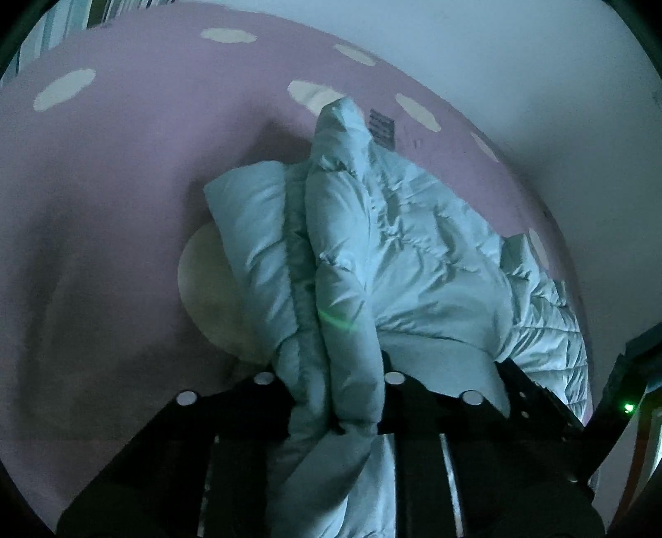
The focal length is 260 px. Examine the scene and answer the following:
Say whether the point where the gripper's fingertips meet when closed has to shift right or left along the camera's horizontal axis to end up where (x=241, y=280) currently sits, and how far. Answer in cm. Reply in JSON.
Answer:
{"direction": "left", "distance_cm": 3.6}

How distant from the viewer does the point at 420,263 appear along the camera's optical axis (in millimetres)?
150

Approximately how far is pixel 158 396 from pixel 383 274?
0.439 feet

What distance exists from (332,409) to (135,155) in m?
0.20

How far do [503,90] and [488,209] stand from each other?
19.33 inches

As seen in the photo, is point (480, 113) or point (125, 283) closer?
point (125, 283)

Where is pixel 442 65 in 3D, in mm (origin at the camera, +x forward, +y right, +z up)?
(474, 301, 541)

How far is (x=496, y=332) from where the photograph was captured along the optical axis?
0.514ft

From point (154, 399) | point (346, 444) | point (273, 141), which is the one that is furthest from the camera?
point (273, 141)

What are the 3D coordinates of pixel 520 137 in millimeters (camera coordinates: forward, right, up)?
(561, 603, 412)

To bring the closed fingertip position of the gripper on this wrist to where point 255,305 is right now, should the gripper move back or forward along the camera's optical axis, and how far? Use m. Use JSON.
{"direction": "back", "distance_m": 0.035}

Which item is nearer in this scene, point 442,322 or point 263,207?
point 263,207

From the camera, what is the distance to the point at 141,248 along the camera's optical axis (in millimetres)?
115

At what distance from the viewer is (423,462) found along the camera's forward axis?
0.140 feet

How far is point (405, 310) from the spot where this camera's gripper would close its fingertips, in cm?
4.6

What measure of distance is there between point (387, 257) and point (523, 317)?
5.87 inches

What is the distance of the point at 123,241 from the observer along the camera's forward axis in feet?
0.36

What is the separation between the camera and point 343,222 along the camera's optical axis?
10.2 cm

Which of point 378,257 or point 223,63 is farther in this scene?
point 223,63

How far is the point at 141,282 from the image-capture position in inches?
4.24

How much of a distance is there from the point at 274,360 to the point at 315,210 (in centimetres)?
6.2

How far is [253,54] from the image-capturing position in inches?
10.23

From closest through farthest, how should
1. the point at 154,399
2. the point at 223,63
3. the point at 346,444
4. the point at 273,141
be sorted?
the point at 346,444, the point at 154,399, the point at 273,141, the point at 223,63

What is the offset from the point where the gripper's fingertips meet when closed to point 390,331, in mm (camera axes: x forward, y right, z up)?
(6, 34, 0)

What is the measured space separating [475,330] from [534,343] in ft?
0.32

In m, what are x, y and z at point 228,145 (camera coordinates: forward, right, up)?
(0.173, -0.079, 0.096)

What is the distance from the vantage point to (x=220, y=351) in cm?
11.5
